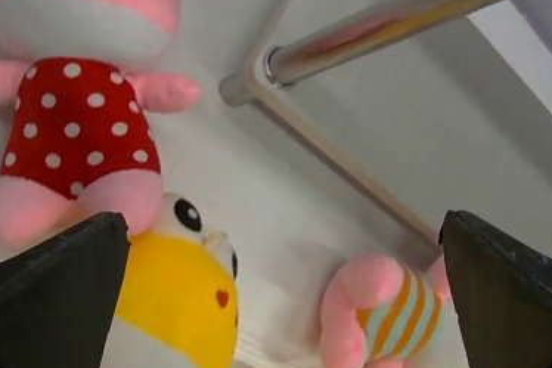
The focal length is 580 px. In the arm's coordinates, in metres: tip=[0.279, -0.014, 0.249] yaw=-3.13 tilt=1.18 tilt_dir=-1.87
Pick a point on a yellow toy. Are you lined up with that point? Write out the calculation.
Yellow toy: at (170, 349)
Where the gripper would land, going straight down: (53, 248)
Gap right in the image ≈ 0.045 m
Gap up in the image ≈ -0.054 m
Image right, in the arm's axes = (cos(yaw), sin(yaw)) = (cos(-3.13), sin(-3.13)) = (-1.000, -0.012)
Image up, in the arm's axes = (-sin(yaw), cos(yaw)) = (0.012, -1.000)
Move = gap right × image right + gap up × image up = 0.045 × (-1.000, -0.012) + (-0.054) × (0.012, -1.000) = (-0.046, 0.053) m
Target = tip + move = (0.279, -0.014) + (-0.046, 0.053) = (0.233, 0.039) m
Distance to move = √((-0.046)² + 0.053²) = 0.070 m
Lined up (within 0.02 m)? 0.070 ≥ 0.02, so no
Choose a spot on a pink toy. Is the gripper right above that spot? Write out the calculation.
Pink toy: at (388, 319)
Where the gripper would land, going straight down: (53, 248)
Gap right in the image ≈ 0.221 m
Gap up in the image ≈ -0.050 m
Image right, in the arm's axes = (cos(yaw), sin(yaw)) = (cos(-3.13), sin(-3.13)) = (-1.000, -0.012)
Image up, in the arm's axes = (-sin(yaw), cos(yaw)) = (0.012, -1.000)
Move = gap right × image right + gap up × image up = 0.221 × (-1.000, -0.012) + (-0.050) × (0.012, -1.000) = (-0.222, 0.047) m
Target = tip + move = (0.279, -0.014) + (-0.222, 0.047) = (0.057, 0.033) m
Distance to move = √((-0.222)² + 0.047²) = 0.227 m
Lined up (within 0.02 m)? 0.227 ≥ 0.02, so no
